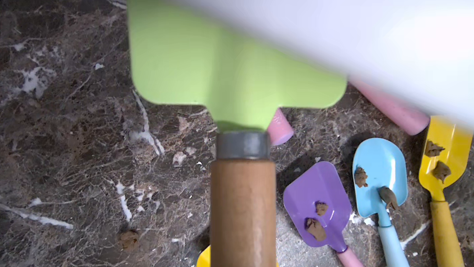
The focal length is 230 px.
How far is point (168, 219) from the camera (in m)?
0.243
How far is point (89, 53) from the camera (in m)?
0.234
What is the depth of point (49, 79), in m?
0.227
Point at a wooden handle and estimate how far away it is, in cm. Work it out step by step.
Position in the image: (242, 179)
Edges: (211, 262), (275, 262)
Size in the image = 275 - 211 = 64 px
True size ≈ 2.0 cm
Depth = focal length × true size / size in the image = 230 × 2.0 / 64 = 7.2 cm
